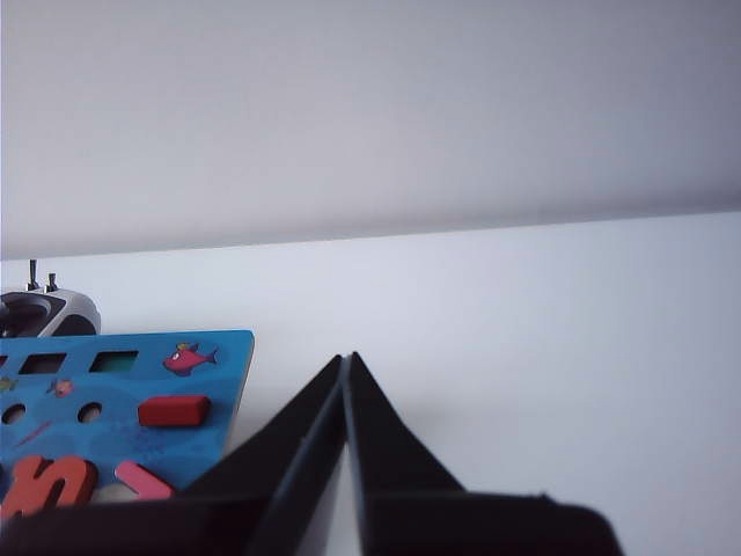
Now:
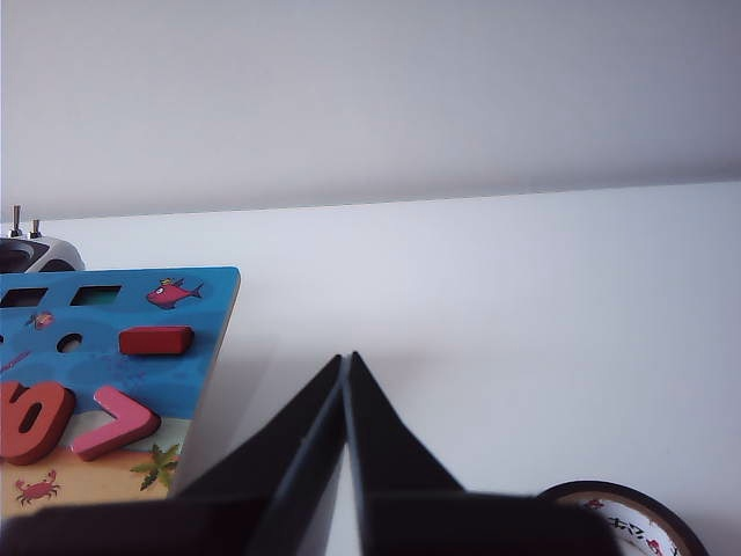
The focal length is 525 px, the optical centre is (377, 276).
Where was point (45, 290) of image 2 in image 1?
[64, 355]
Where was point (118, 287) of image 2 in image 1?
[135, 353]
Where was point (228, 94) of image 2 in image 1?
[237, 138]
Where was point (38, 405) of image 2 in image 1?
[62, 481]
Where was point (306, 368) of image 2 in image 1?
hidden
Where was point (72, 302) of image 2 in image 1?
[91, 369]
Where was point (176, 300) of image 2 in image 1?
[192, 366]
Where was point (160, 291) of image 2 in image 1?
[176, 356]
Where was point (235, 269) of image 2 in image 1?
[249, 332]
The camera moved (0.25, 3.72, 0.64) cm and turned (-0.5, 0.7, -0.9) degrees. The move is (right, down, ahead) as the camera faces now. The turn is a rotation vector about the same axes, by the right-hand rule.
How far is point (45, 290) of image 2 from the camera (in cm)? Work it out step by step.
Same point in image 1: (64, 355)
Lens distortion: small
Without the rotation = (64, 355) rotated by (0.5, -0.7, 0.9) degrees = (54, 346)
Shift in y = 346 - 290 = 56 px
Pixels from centre = 346 - 276 = 70 px
Depth = (focal length * move down - pixels from centre * move ahead) / shift = (525 * 3.72 - 70 * 0.64) / 56 = (1953 - 44.8) / 56 = 1908.2 / 56 = 34.1 cm
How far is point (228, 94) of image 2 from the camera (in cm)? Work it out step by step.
Same point in image 1: (237, 138)
Lens distortion: small
Without the rotation = (237, 138) rotated by (0.5, -0.7, 0.9) degrees = (232, 130)
Shift in y = 130 - 94 = 36 px
Pixels from centre = 130 - 276 = -146 px
Depth = (focal length * move down - pixels from centre * move ahead) / shift = (525 * 3.72 - (-146) * 0.64) / 36 = (1953 - (-93.44)) / 36 = 2046.44 / 36 = 56.8 cm
